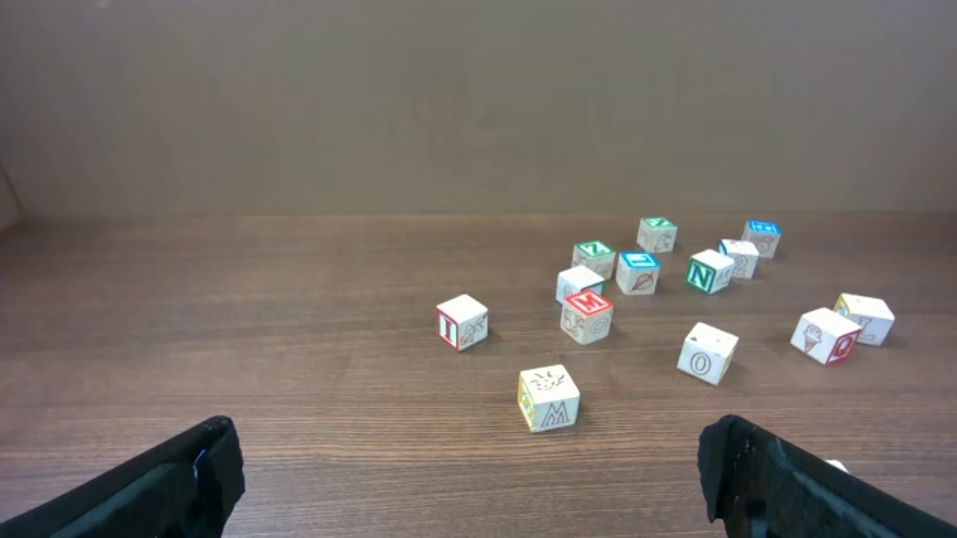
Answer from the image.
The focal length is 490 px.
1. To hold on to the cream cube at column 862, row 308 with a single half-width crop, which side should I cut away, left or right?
left
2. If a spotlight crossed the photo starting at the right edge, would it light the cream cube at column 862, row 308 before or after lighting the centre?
before
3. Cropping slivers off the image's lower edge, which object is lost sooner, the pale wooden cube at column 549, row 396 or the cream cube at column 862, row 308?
the pale wooden cube
